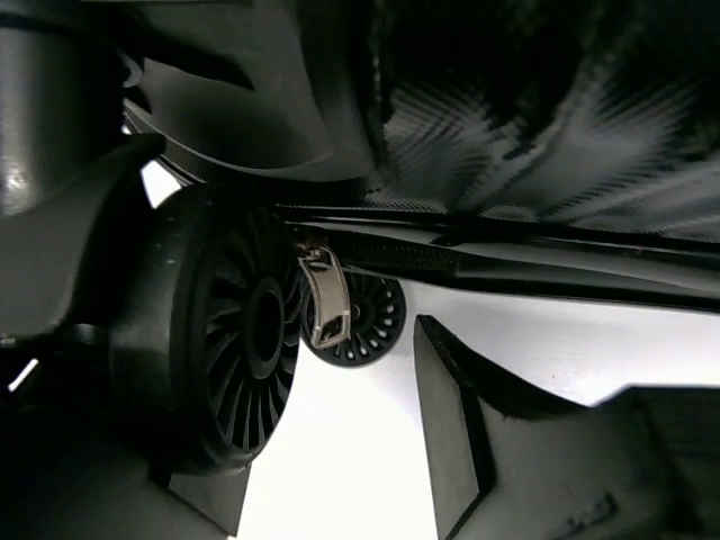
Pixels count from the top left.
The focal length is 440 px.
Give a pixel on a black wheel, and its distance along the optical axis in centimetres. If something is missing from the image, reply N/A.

column 225, row 326, 7.8 centimeters

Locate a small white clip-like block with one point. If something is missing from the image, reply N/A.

N/A

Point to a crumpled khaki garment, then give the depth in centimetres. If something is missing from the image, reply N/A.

N/A

